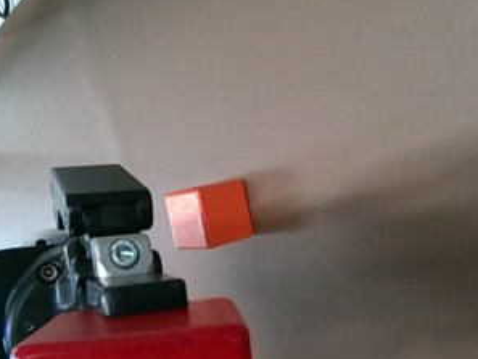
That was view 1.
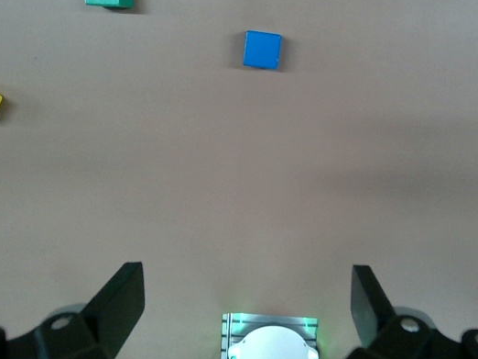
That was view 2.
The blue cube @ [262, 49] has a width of 5.4 cm.
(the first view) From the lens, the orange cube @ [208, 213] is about 50.0 cm away.
